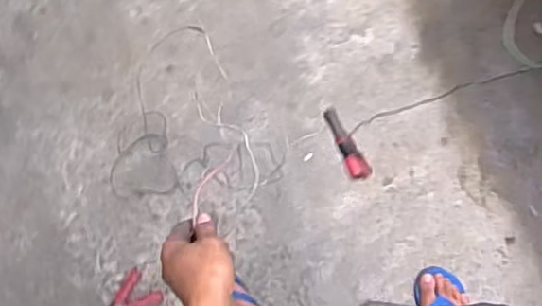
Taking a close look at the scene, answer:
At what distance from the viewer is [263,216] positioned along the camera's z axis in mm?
1326

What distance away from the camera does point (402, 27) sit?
135.2cm

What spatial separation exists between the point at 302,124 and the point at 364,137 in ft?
0.432

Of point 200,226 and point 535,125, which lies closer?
point 200,226

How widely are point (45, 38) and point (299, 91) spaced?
1.734 feet

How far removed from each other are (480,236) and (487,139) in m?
0.204

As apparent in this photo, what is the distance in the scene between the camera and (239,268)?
1.329 m

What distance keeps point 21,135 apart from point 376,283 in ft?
2.554

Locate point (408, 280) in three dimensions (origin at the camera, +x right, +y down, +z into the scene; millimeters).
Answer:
(289, 268, 1332)

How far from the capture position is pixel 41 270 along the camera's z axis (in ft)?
4.390

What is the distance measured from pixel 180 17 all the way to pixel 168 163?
0.293 m

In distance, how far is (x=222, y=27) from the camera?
1.352 meters

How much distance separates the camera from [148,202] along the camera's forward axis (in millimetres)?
1344

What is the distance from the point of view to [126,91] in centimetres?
136.1

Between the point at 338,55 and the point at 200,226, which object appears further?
the point at 338,55

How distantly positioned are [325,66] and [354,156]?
460 millimetres

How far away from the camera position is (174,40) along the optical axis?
1.332m

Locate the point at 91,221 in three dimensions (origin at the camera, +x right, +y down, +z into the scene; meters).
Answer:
(-0.362, 0.140, 1.331)

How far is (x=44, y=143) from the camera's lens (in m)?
1.345

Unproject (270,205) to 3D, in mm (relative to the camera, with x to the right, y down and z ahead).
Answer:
(-1, 108, 1326)

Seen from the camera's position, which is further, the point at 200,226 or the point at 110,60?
the point at 110,60
